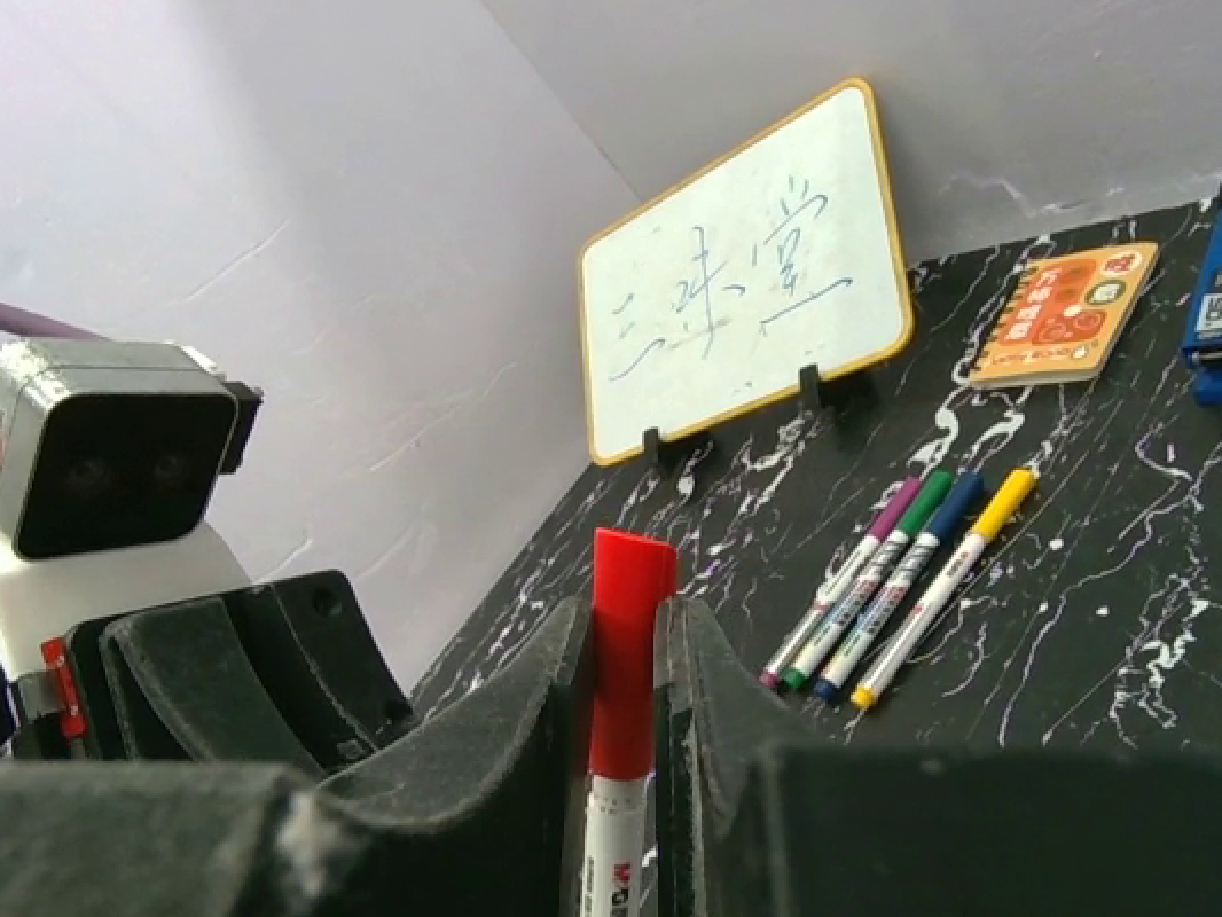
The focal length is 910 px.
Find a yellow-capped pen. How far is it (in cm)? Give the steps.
Pixel: (1021, 482)
Edges: (857, 705), (1029, 470)
Apparent size = √((1029 - 857)² + (705 - 470)²) = 291 px
Real size ≈ 14.4 cm
Distance from the camera = focal length × real size / apparent size = 910 × 14.4 / 291 = 45.0 cm
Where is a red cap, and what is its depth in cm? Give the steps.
Pixel: (633, 567)
Edges: (631, 778), (636, 538)
Apparent size = √((636 - 631)² + (778 - 538)²) = 240 px
Real size ≈ 3.8 cm
Distance from the camera = focal length × real size / apparent size = 910 × 3.8 / 240 = 14.4 cm
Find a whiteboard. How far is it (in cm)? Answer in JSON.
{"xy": [760, 273], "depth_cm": 65.9}
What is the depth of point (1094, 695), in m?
0.35
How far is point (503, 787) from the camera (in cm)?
7.0
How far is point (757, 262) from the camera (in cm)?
66.1
